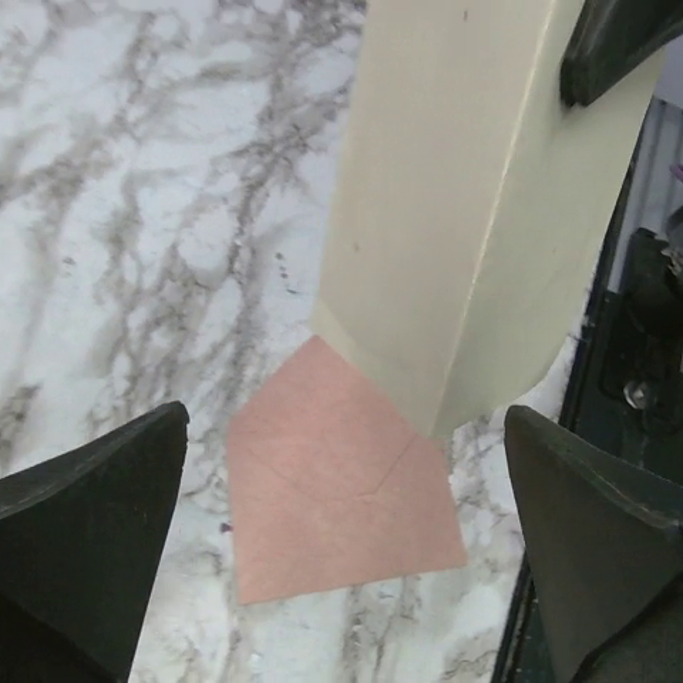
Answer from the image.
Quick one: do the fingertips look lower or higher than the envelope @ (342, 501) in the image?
Higher.

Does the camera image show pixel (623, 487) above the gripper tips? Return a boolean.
False.

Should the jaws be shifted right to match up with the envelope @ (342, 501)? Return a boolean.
False

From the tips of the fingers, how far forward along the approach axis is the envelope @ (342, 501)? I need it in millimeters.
94 mm.

